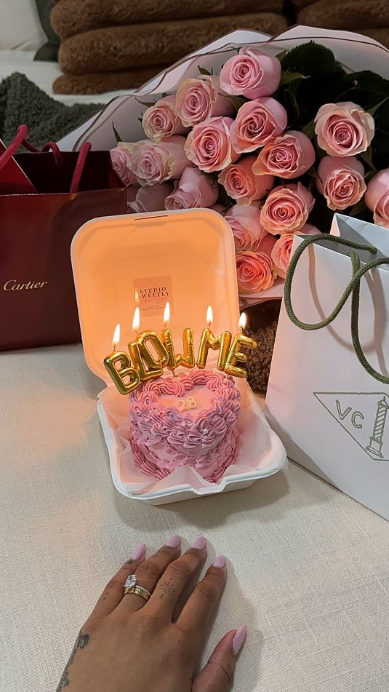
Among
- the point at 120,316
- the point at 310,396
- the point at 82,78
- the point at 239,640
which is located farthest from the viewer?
the point at 82,78

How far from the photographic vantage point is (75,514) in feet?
2.69

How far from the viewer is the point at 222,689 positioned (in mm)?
626

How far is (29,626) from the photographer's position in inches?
27.1

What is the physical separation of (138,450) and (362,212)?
1.52ft

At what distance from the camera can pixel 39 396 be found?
1015 millimetres

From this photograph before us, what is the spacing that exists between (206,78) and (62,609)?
70 cm

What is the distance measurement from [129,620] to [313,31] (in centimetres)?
78

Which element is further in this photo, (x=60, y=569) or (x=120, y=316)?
(x=120, y=316)

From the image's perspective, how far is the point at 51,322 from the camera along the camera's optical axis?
3.55 ft

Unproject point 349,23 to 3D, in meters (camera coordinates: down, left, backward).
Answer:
(-0.94, -0.45, -1.93)

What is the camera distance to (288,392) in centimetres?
84

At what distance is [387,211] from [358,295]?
247 mm

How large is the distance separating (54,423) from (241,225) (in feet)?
1.27

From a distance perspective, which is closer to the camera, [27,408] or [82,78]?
[27,408]

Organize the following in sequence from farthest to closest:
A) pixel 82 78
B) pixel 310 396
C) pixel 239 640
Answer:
pixel 82 78
pixel 310 396
pixel 239 640

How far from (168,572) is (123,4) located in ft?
4.92

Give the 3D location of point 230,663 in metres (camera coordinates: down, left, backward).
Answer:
(0.30, -0.03, -0.65)

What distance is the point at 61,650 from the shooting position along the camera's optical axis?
2.18ft

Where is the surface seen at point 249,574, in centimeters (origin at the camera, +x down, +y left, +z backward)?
(25, -6, -75)

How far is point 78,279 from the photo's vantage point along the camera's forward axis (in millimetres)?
924

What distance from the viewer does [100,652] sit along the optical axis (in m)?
0.63

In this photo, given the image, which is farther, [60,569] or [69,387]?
[69,387]
